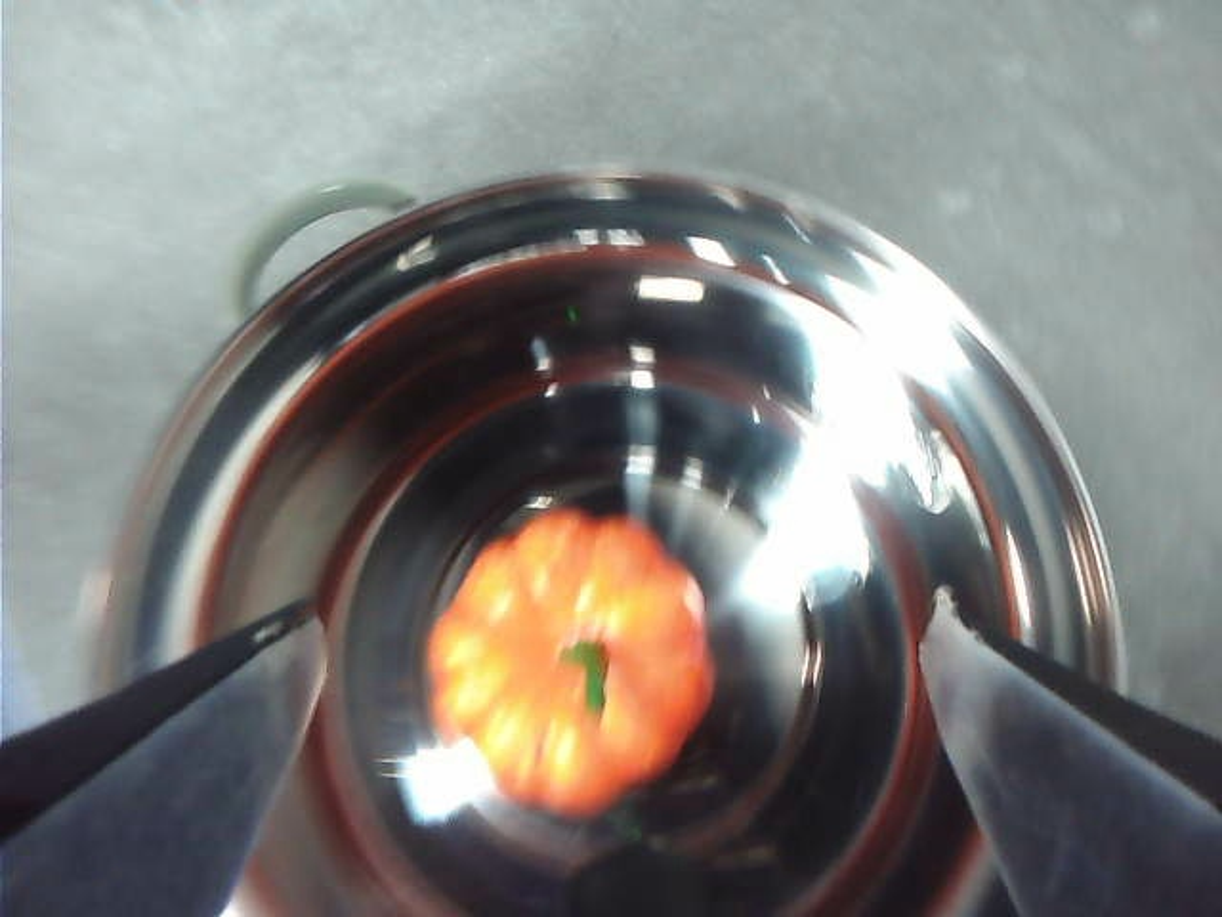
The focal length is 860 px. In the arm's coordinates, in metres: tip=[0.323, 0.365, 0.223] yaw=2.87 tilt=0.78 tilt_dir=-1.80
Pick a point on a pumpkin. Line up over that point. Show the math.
Pumpkin: pixel (569, 658)
Spot straight below the gripper: (637, 703)
Offset right in the image ≈ -0.018 m
Offset up in the image ≈ 0.011 m
Image right, in the arm's axes = (cos(yaw), sin(yaw)) = (cos(2.87), sin(2.87)) = (-0.963, 0.268)
Image up, in the arm's axes = (-sin(yaw), cos(yaw)) = (-0.268, -0.963)
Move = offset right × image right + offset up × image up = -0.018 × (-0.963, 0.268) + 0.011 × (-0.268, -0.963) = (0.014, -0.015) m
Target = tip + move = (0.323, 0.365) + (0.014, -0.015) = (0.337, 0.350) m
Distance to move = √(0.014² + (-0.015)²) = 0.021 m
Lined up to begin with (within 0.02 m)? 0.021 ≥ 0.02, so no
